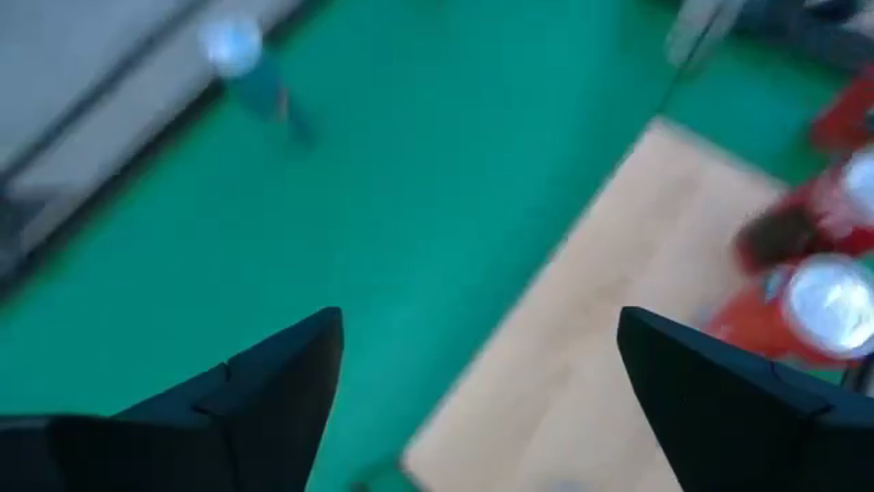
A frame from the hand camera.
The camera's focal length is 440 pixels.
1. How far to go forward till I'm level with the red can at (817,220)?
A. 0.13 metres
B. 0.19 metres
B
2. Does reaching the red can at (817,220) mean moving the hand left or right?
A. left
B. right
B
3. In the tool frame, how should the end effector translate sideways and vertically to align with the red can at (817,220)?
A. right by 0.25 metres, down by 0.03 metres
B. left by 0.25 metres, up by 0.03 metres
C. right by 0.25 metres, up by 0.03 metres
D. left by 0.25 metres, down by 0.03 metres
A
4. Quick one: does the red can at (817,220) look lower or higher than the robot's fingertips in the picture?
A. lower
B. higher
B
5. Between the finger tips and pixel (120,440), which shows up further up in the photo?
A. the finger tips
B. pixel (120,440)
A
